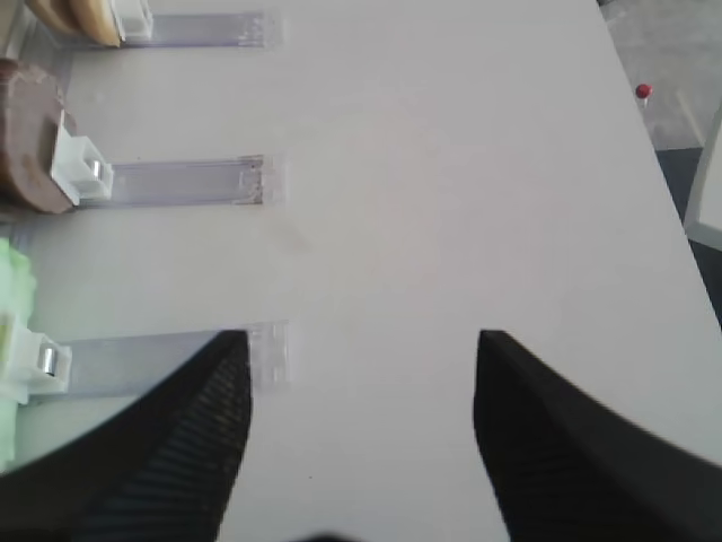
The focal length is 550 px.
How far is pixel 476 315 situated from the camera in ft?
1.140

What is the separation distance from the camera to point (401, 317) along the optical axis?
0.345 metres

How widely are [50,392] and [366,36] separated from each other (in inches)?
13.50

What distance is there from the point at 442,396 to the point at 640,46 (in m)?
1.622

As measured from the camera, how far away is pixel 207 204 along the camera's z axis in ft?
1.232

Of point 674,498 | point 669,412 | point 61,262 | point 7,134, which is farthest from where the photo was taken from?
point 61,262

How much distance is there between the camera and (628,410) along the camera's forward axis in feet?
1.069

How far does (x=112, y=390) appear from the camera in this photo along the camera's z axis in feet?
1.042

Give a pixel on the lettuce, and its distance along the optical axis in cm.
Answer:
(14,283), 29.1 cm

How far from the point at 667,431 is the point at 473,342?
0.120 m

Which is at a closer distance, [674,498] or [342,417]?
[674,498]

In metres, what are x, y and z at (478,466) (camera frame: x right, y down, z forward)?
(0.064, 0.118, 0.308)

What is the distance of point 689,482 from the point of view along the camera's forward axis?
0.064 meters

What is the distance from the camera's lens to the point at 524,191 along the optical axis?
0.392 meters

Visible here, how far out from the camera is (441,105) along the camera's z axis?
0.424 metres

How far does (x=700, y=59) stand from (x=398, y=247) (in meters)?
1.628

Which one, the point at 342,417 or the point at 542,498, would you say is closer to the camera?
the point at 542,498

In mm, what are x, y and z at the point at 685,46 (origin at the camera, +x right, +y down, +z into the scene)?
(929, -597, 1606)
